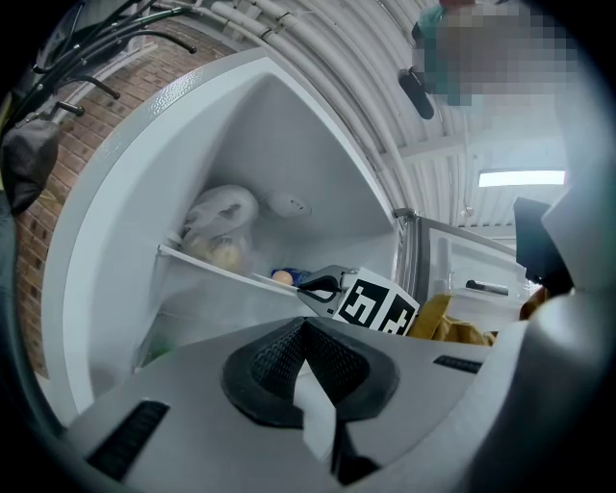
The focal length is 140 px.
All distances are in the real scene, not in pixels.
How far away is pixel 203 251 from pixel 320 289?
12.28 inches

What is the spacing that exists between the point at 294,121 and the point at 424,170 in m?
2.236

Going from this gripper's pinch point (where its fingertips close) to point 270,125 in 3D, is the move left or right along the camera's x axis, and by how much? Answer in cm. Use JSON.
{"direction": "left", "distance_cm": 6.2}

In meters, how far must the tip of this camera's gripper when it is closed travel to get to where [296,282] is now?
0.338

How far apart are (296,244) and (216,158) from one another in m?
0.418

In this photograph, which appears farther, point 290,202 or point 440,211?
point 440,211

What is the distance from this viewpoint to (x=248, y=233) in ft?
1.350

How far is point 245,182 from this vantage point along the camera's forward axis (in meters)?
0.312

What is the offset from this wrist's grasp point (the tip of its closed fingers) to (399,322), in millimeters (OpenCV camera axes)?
(90, 27, 19)

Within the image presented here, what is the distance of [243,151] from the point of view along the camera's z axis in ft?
0.752

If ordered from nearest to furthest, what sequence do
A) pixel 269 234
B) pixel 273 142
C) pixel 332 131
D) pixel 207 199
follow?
pixel 332 131, pixel 273 142, pixel 207 199, pixel 269 234

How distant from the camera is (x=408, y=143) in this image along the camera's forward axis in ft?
4.164

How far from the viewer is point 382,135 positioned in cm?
102.2

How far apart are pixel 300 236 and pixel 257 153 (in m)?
0.347

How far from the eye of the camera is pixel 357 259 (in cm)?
40.0

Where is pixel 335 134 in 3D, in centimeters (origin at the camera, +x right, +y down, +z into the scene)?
(4.0, -16.1, 17.6)

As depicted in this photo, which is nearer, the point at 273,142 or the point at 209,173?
the point at 273,142

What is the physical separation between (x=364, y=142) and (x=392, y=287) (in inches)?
57.43

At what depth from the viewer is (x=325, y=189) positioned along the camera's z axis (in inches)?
11.20

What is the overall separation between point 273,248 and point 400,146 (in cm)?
187.4

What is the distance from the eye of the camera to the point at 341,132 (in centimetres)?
18.1

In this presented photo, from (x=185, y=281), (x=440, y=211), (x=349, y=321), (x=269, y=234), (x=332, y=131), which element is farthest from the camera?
(x=440, y=211)

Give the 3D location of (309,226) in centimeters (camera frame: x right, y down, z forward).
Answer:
(0.6, -6.3, 46.1)

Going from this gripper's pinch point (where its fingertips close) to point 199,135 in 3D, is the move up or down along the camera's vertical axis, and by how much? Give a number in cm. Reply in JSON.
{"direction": "up", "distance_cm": 16.5}

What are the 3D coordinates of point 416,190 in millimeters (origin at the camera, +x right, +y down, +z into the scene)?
(1669, -863, 1848)

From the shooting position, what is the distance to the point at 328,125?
16.7cm
